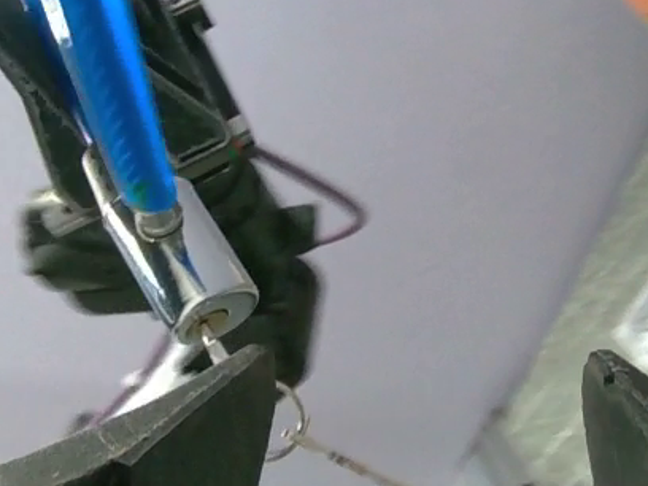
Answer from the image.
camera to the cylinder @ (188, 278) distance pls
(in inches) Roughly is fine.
The camera is 7in from the cylinder @ (188, 278).

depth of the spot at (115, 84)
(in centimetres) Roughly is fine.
Roughly 15cm.

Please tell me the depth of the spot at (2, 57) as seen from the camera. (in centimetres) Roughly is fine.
Roughly 20cm.

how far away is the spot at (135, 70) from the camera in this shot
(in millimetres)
Maybe 147mm.

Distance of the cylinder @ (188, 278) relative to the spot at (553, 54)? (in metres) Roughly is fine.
Roughly 0.70m in a straight line.

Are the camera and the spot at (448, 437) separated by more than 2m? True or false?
False.

